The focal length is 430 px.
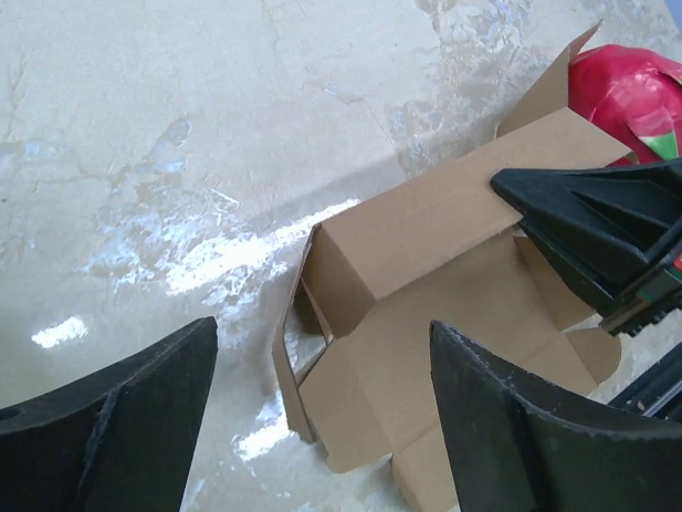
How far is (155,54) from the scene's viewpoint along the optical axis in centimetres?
28.8

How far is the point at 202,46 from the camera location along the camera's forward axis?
0.981 ft

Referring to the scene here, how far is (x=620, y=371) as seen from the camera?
1.191ft

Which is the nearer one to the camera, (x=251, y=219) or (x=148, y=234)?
(x=148, y=234)

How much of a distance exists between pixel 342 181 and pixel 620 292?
188 millimetres

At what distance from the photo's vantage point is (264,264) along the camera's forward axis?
287mm

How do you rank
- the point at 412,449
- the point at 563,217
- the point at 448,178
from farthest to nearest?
the point at 412,449, the point at 448,178, the point at 563,217

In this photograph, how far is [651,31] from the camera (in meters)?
0.450

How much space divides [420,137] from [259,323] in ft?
0.622

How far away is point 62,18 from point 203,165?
0.127 metres

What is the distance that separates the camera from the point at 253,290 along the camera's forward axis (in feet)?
0.927

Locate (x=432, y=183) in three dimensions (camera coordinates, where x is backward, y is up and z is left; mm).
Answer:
(-224, 38, -48)

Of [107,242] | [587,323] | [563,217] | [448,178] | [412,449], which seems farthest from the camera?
[587,323]

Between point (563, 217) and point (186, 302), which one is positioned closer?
point (563, 217)

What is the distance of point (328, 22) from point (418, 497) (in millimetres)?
354

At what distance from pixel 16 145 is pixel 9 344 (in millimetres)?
116

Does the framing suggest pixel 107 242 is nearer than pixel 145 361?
No

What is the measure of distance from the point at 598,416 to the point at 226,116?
28.4cm

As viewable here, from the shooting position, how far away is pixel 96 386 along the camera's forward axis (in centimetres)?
8.7

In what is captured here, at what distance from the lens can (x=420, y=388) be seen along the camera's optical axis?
306mm

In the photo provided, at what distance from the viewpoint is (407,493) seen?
0.290 m

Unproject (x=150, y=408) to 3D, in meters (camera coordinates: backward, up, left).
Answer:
(-0.097, -0.034, 0.043)

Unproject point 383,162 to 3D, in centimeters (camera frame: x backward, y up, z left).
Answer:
(-32.7, 7.1, -3.2)
